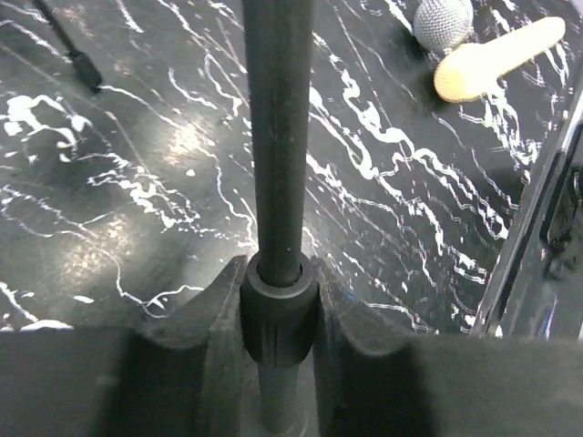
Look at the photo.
Between the surface at x=332, y=26 and the surface at x=127, y=288, the one lying at greater depth is the surface at x=332, y=26.
The distance from the surface at x=323, y=29 to the surface at x=417, y=238 is 0.202 metres.
The camera depth at the surface at x=417, y=238 is 0.323 metres.
Along the camera's viewing axis, the surface at x=513, y=252 is 0.379 metres out.
Judging by eye, the surface at x=462, y=226 is 0.349 metres from the camera.
The z-distance from the camera to the surface at x=564, y=133 is 0.449 metres.
The estimated depth of the surface at x=323, y=29 from the camera is 0.308 metres.
Measured point to point, the surface at x=564, y=133 and the surface at x=462, y=226 are 0.238 metres apart.
